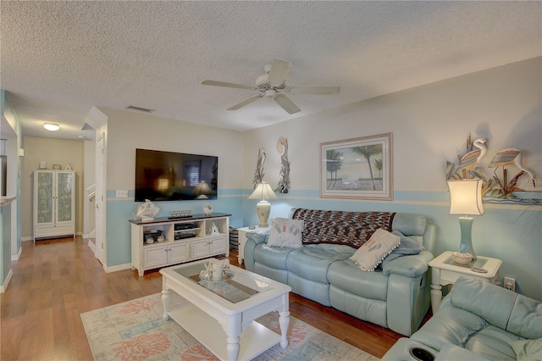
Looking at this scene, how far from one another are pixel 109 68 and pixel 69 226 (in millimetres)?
5257

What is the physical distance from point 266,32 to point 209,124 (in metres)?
3.09

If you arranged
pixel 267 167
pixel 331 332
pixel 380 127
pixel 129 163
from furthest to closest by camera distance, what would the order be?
1. pixel 267 167
2. pixel 129 163
3. pixel 380 127
4. pixel 331 332

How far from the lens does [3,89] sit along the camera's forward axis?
3021 mm

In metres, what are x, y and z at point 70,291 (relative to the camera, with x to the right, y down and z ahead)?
(-2.39, 1.33, 3.09)

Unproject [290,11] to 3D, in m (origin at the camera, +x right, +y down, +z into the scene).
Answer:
(0.12, -1.11, 1.70)

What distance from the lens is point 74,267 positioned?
13.1ft

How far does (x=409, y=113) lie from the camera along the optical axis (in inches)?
121

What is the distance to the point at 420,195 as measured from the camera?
2988mm

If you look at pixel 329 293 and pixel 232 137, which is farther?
pixel 232 137

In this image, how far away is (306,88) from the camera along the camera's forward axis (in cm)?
228

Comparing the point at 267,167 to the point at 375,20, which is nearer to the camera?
the point at 375,20

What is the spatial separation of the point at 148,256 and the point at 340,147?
3.21 metres

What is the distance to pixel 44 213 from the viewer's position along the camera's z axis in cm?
582

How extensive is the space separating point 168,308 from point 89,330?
65 cm

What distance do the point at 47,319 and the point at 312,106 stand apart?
3.83 m

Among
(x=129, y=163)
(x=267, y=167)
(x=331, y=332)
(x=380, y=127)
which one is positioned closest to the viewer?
(x=331, y=332)

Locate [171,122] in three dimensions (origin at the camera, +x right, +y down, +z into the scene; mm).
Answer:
(-1712, -998, 4457)

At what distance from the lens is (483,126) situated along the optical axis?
2584 millimetres

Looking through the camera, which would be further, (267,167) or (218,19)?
(267,167)

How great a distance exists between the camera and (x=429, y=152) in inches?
115

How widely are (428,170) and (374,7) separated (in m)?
1.96

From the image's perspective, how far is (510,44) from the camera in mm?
2100
